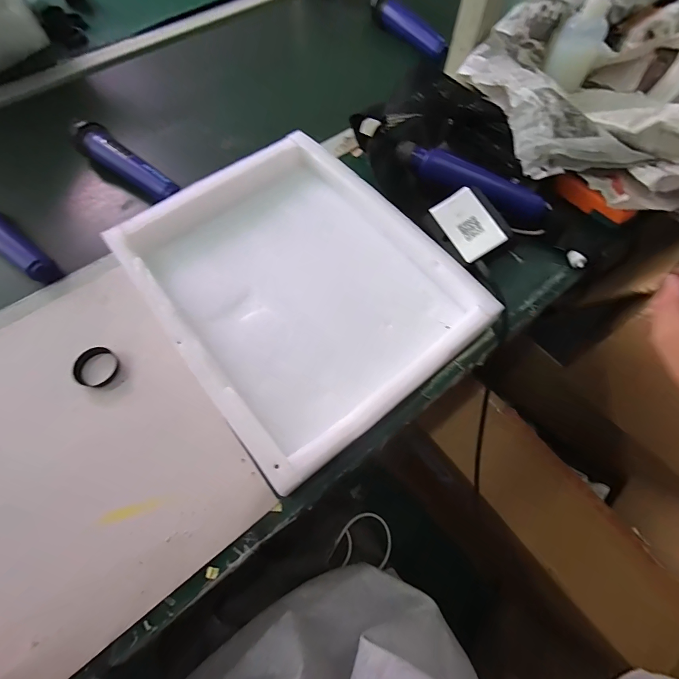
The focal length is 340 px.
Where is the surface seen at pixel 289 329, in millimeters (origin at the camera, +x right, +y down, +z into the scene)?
(-55, -11, 377)

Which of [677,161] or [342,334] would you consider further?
[677,161]

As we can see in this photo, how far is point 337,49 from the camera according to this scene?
878mm

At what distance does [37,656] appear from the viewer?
282 mm

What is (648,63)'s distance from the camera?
51.3cm

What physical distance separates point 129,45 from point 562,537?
3.536 feet

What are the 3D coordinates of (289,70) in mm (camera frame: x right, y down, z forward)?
(-124, -667, 851)

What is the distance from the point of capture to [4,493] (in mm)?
342

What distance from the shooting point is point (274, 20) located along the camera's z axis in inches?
29.66

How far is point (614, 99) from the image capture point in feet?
1.690

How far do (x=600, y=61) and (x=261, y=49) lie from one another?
2.179 feet

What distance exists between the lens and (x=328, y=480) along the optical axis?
33.0 centimetres

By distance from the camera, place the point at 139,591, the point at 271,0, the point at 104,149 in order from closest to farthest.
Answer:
the point at 139,591 < the point at 104,149 < the point at 271,0

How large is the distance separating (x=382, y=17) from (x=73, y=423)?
2.707ft

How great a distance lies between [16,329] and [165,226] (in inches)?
8.45

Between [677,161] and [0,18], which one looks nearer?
[677,161]

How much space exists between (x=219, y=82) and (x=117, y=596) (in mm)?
881

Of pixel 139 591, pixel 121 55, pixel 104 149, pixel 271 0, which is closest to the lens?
pixel 139 591

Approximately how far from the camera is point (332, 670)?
0.324 m

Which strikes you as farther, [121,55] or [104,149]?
[121,55]

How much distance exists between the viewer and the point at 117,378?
14.62 inches

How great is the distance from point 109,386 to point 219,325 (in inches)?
5.35

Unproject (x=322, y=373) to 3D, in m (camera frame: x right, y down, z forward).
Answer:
(-0.018, 0.036, 0.358)
